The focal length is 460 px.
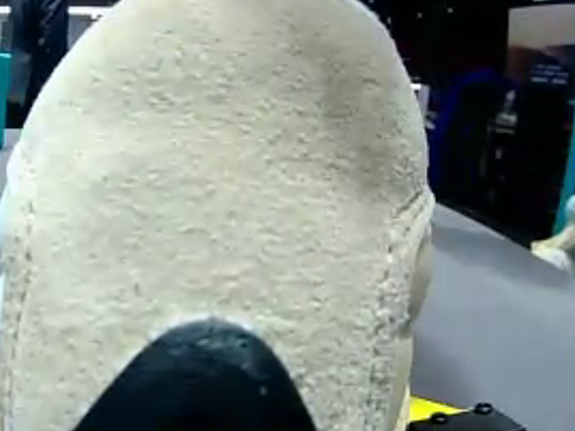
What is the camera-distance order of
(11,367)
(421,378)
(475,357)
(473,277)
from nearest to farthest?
(11,367)
(421,378)
(475,357)
(473,277)

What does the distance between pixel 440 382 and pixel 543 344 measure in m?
0.098

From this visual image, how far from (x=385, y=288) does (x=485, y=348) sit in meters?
0.199

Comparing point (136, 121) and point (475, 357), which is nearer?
point (136, 121)

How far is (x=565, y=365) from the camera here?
210 mm

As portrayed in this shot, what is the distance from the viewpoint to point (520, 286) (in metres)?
0.331

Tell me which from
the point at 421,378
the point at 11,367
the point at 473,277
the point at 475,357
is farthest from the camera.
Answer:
the point at 473,277

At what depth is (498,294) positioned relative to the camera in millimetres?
303

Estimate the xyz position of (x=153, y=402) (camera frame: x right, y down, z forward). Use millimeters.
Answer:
(-14, 21, 46)

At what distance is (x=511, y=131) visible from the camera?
4.399 metres

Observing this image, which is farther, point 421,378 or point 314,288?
point 421,378

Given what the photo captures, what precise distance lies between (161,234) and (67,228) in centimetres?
1.2

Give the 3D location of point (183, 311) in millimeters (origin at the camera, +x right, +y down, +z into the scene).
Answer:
(-12, 11, 50)

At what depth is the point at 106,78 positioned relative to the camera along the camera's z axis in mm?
52

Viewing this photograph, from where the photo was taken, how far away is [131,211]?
0.051 meters

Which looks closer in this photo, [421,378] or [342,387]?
[342,387]

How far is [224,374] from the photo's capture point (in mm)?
48

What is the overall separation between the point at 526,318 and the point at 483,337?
60 millimetres

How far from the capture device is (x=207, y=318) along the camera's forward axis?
51 millimetres

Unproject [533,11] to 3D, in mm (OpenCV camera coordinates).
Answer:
(2771, -2172, 4076)

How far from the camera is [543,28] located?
13.045 feet

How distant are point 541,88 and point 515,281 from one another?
183.92 inches
